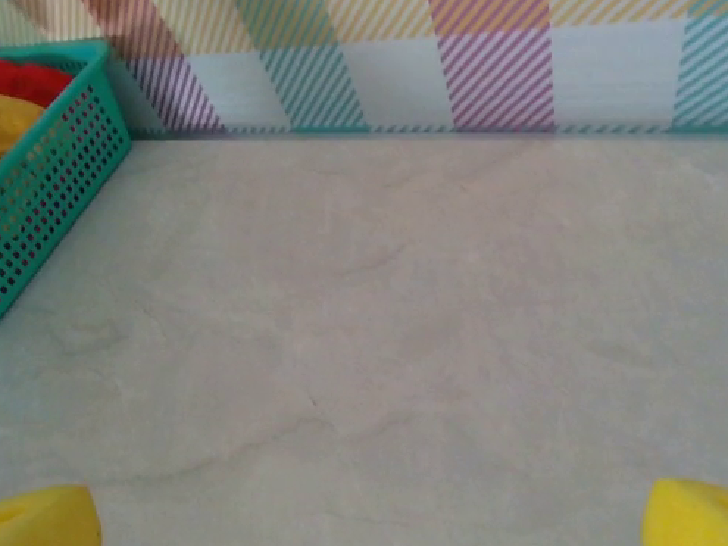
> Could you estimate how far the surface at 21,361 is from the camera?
19.5 inches
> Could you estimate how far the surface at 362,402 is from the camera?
14.6 inches
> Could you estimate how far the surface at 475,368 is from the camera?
14.3 inches
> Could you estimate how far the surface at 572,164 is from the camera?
17.4 inches
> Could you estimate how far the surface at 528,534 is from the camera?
11.7 inches
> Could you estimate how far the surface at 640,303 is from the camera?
14.0 inches
